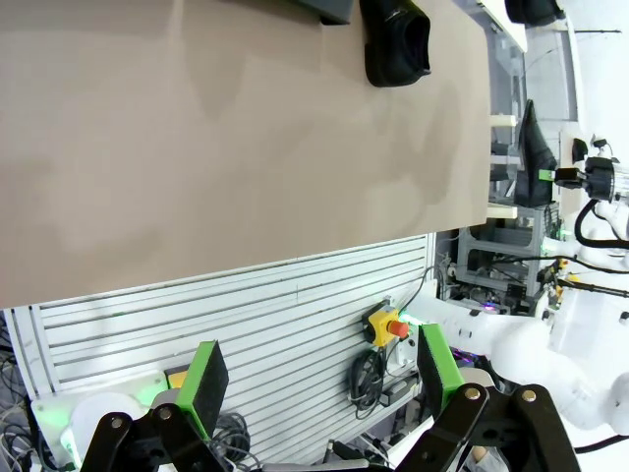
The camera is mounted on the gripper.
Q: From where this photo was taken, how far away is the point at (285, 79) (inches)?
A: About 17.9 in
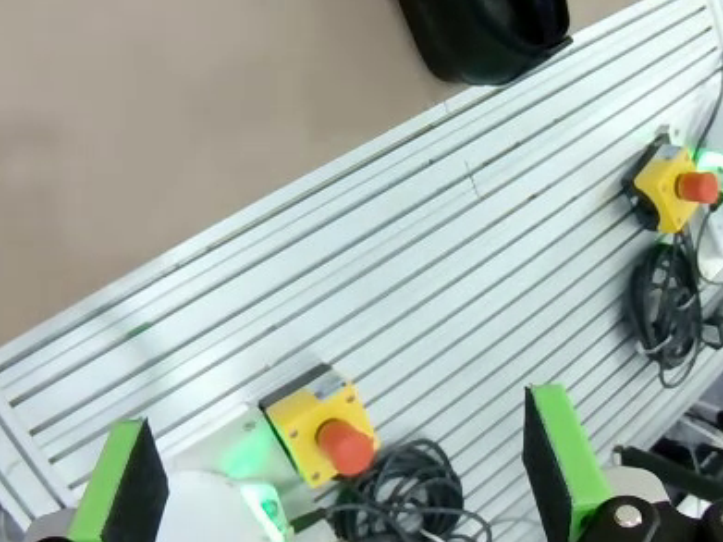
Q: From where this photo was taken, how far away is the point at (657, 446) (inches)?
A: About 36.1 in
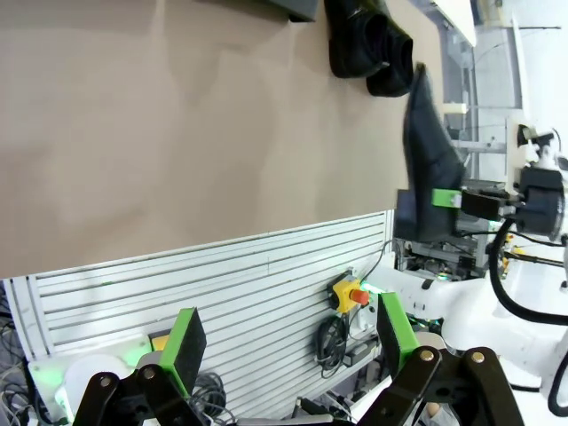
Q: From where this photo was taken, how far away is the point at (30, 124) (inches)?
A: About 10.4 in
